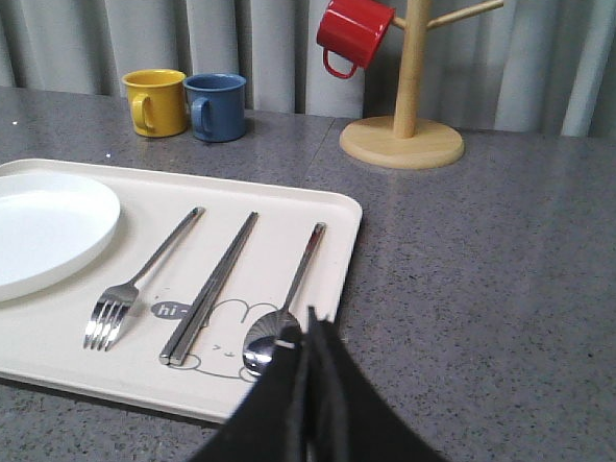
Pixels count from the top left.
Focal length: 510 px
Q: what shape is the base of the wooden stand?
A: round, a flat disc
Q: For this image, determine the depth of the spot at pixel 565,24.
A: roughly 62.2 centimetres
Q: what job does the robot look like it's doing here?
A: It seems to be setting a table by arranging dishes and cutlery.
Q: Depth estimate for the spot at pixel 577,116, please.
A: roughly 65.6 centimetres
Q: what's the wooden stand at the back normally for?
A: hanging mugs
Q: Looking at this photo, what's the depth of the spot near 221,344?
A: roughly 33.2 centimetres
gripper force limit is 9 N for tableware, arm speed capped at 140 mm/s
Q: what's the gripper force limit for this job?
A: The gripper force limit is 9 N.
